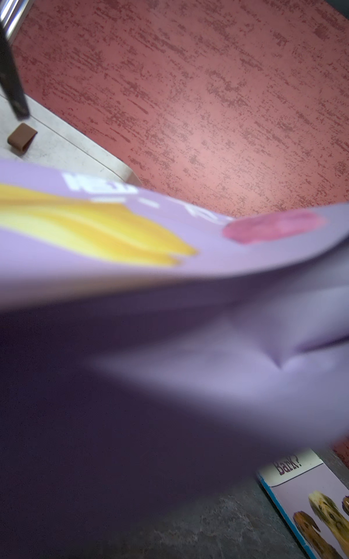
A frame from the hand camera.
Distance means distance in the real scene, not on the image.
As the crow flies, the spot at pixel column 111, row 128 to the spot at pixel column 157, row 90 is 157 mm.
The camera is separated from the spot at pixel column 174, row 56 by 535 mm.
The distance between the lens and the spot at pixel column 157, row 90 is 546 mm.
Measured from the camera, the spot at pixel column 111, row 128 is 553 mm away.
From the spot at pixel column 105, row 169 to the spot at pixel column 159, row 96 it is 428 mm.
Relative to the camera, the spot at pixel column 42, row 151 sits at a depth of 290 mm.
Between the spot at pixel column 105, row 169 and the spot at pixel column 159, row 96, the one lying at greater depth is the spot at pixel column 159, row 96.
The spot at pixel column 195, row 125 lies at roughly 564 mm from the camera.
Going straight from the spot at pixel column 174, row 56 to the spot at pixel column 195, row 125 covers 180 mm.
